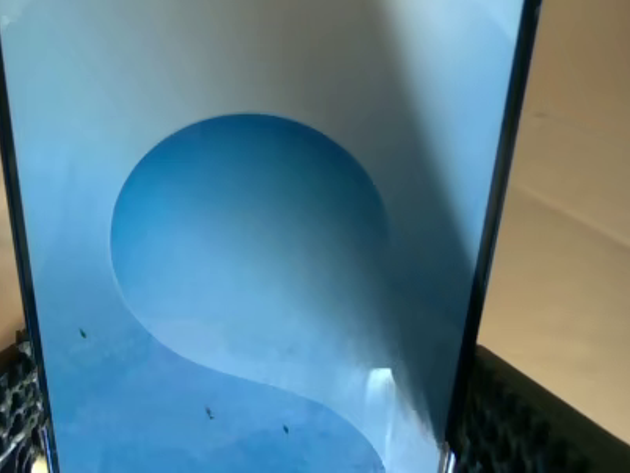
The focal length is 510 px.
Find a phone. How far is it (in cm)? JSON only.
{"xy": [259, 64], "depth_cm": 7.2}
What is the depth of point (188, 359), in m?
0.087
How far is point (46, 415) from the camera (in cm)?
9.2
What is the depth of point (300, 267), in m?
0.082
